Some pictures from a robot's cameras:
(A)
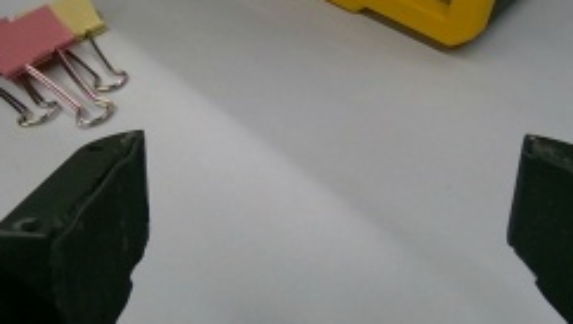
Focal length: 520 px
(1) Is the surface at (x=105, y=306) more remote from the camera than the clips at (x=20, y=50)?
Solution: No.
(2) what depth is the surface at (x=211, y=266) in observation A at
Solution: Roughly 206 millimeters.
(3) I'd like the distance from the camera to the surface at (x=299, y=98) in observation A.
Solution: Roughly 268 millimeters.
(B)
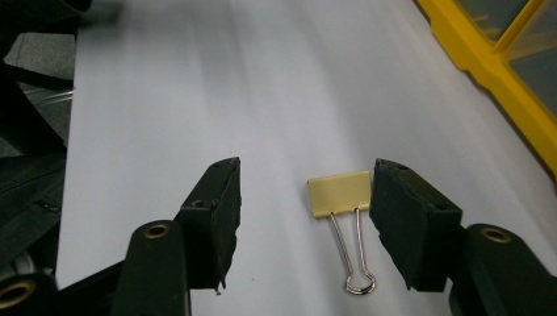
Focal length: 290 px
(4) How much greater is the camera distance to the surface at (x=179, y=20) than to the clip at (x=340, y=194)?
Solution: Roughly 110 millimeters.
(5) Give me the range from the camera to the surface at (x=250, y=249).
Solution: Roughly 193 millimeters.
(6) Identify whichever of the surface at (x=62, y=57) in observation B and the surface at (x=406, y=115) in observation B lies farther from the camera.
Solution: The surface at (x=62, y=57) in observation B.
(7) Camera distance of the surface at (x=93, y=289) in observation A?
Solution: Roughly 77 millimeters.
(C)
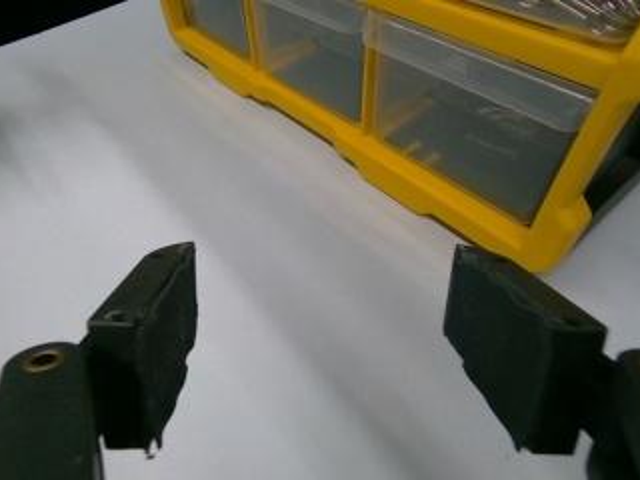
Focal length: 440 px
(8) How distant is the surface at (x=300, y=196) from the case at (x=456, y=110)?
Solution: Roughly 109 millimeters.
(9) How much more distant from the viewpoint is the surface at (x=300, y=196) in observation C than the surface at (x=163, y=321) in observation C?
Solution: Roughly 216 millimeters.
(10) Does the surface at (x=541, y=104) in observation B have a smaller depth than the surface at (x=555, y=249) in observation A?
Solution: No.
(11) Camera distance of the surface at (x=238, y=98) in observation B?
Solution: Roughly 252 millimeters.
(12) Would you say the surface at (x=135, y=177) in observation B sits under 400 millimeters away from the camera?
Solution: Yes.
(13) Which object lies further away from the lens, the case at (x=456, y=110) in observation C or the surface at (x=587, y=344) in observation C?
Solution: The case at (x=456, y=110) in observation C.
